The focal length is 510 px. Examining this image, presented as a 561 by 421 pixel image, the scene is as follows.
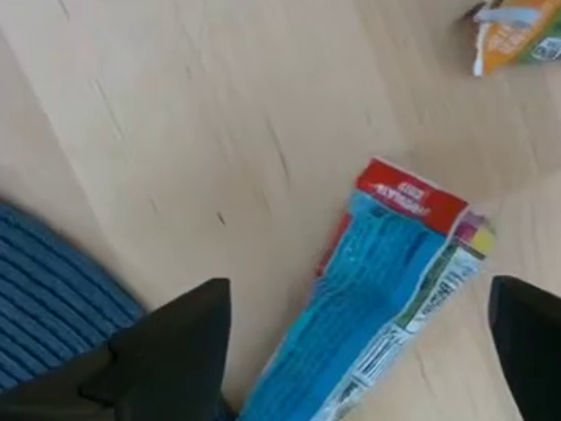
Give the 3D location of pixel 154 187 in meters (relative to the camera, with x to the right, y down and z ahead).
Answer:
(-0.037, -0.007, 0.155)

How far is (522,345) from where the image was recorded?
9.1 cm

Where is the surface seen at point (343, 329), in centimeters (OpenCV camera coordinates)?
(1.7, 3.1, 13.4)

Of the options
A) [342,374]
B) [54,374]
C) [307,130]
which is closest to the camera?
[54,374]

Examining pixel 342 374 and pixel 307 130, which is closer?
pixel 342 374

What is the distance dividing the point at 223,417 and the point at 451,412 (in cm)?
10.9

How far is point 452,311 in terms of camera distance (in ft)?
0.523

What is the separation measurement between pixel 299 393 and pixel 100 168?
0.086m

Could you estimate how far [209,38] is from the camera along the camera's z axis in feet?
0.485

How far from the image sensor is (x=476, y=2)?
0.474 feet

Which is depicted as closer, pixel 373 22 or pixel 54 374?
pixel 54 374

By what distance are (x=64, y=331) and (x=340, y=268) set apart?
0.087 metres

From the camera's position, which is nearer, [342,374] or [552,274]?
[342,374]

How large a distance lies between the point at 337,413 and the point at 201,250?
61 millimetres

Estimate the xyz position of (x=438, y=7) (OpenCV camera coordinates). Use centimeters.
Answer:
(4.6, -5.9, 14.5)

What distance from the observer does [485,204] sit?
0.154m

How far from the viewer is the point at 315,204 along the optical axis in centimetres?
15.5

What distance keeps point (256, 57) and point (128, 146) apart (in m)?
0.045

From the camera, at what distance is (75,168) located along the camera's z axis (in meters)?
0.154

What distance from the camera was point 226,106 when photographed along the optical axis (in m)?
0.151

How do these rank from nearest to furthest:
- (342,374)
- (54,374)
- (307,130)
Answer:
(54,374), (342,374), (307,130)

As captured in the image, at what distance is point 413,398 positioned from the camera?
164 millimetres
